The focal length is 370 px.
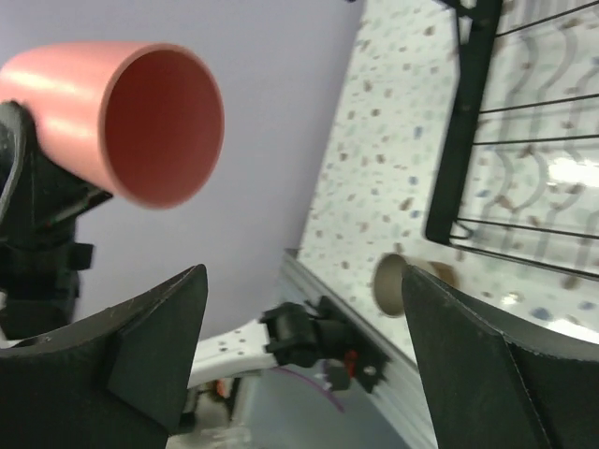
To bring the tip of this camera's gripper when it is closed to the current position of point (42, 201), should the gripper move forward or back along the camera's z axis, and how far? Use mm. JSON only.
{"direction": "forward", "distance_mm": 71}

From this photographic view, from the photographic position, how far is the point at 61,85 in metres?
0.154

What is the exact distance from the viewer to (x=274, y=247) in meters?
0.841

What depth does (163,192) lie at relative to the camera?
0.626 feet

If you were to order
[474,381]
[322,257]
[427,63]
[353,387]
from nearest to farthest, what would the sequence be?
[474,381] → [427,63] → [353,387] → [322,257]

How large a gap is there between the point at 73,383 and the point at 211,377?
520mm

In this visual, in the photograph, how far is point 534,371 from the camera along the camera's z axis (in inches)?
2.43

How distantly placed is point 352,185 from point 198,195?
302mm

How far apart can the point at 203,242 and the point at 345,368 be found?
38.0cm

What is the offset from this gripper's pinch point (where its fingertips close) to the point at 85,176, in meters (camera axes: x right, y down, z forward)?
(-0.102, -0.043, 0.021)

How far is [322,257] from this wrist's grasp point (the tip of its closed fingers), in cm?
58.8

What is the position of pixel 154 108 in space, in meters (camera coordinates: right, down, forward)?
(-0.085, -0.068, 0.204)

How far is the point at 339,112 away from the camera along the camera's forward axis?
0.749m

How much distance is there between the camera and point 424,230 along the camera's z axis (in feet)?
1.351

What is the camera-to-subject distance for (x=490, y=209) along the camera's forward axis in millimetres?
428

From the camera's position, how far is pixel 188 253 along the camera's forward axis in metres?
0.758

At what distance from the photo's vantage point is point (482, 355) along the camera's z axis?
0.264 feet

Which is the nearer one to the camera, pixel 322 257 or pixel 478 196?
pixel 478 196

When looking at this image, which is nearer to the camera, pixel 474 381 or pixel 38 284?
pixel 474 381

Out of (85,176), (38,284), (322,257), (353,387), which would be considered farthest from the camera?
(322,257)

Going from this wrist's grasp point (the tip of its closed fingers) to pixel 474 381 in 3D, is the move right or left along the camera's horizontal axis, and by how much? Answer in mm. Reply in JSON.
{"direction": "right", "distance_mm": 40}

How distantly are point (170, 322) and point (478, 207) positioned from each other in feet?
1.374

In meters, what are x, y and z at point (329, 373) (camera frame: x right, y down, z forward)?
(0.039, 0.241, 0.616)

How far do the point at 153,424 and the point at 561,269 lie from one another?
38.6 cm

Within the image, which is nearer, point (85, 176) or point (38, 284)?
point (85, 176)

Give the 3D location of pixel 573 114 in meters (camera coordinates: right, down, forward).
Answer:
(0.265, -0.115, 0.362)

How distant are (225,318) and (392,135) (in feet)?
1.778
